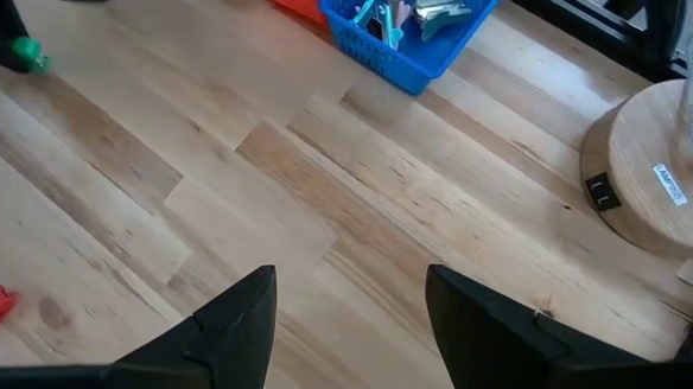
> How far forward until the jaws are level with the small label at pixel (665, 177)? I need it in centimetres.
18.2
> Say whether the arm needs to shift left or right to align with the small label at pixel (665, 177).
right
